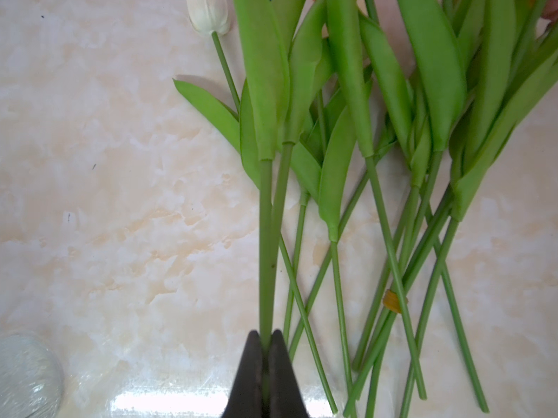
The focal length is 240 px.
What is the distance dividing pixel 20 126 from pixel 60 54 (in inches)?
2.87

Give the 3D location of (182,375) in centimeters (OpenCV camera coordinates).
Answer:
(-8.1, 12.9, 18.9)

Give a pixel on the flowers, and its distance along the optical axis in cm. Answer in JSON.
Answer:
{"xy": [434, 89], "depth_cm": 14.5}

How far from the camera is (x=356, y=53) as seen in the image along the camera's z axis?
13.9cm

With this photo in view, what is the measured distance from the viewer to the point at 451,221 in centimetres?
16.4

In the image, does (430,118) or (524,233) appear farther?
(524,233)

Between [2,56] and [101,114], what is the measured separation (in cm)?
11.5

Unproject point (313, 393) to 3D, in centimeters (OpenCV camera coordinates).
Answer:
(2.7, 13.7, 18.8)

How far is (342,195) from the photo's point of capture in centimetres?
19.5

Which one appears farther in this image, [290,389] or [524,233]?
[524,233]

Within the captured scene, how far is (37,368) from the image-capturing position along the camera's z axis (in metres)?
0.188

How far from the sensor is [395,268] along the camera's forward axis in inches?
6.22

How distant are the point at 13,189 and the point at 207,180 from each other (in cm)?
18.0

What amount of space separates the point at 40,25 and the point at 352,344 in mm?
385

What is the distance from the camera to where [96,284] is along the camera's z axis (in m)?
0.193

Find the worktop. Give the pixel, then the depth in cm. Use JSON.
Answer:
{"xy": [74, 180], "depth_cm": 19.8}

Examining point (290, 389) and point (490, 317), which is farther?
point (490, 317)

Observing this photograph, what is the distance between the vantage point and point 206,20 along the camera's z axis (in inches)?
7.06

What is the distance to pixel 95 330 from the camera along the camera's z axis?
0.191m
